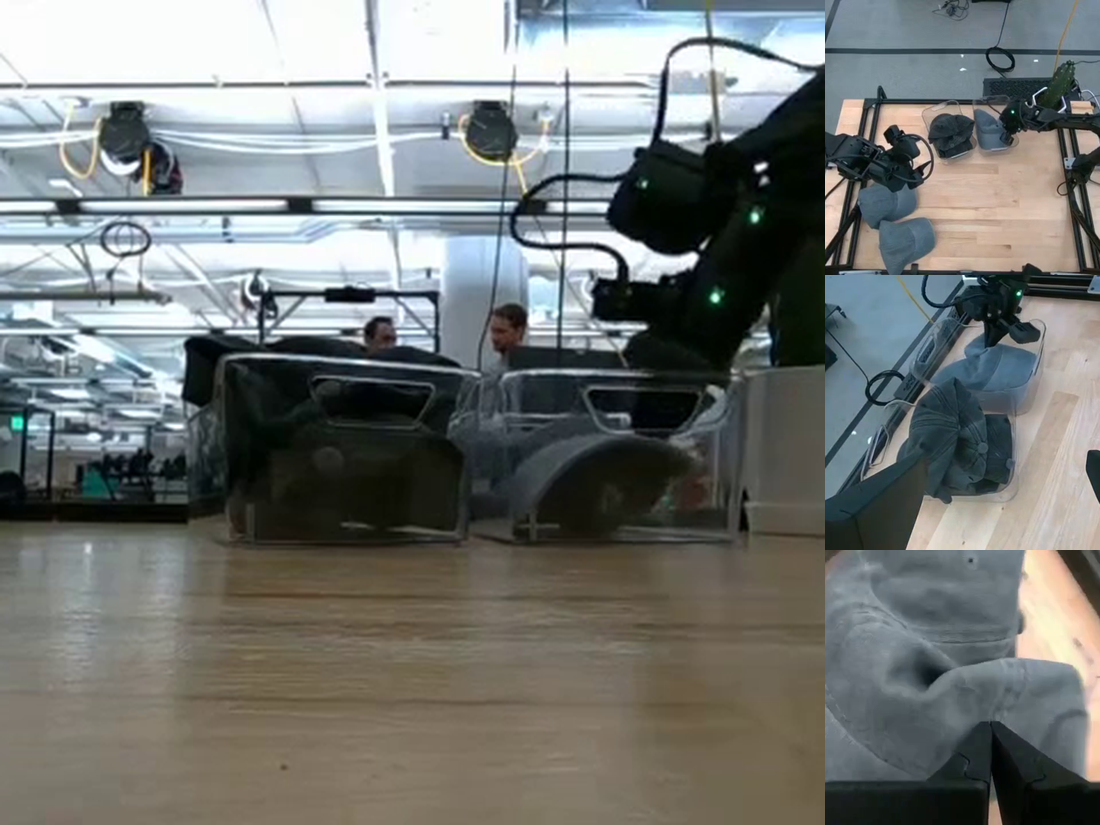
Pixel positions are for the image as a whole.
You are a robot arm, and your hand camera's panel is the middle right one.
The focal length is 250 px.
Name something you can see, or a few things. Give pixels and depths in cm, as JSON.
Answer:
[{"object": "hat", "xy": [990, 370], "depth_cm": 50.4}]

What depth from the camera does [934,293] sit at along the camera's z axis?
2481 millimetres

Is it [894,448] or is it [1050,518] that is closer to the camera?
[1050,518]

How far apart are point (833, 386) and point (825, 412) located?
0.264m

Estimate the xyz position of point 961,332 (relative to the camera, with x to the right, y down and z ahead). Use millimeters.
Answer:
(-2, -222, 691)

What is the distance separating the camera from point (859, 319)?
103.80 inches

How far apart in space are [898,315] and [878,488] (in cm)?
262.9

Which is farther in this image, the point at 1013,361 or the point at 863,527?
the point at 1013,361

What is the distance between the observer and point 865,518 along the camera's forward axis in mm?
64

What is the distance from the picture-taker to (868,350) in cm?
230.1

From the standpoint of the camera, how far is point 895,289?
8.986 ft

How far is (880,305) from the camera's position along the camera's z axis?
2.658 m

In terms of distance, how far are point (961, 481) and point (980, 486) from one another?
0.140 ft

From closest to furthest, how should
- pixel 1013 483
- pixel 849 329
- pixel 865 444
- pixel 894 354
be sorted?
1. pixel 1013 483
2. pixel 865 444
3. pixel 894 354
4. pixel 849 329

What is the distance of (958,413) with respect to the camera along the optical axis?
0.409 meters

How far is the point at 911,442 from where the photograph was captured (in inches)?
14.95

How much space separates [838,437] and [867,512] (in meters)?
1.988

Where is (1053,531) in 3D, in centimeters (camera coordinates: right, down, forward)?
(14.1, 18.5, 37.2)
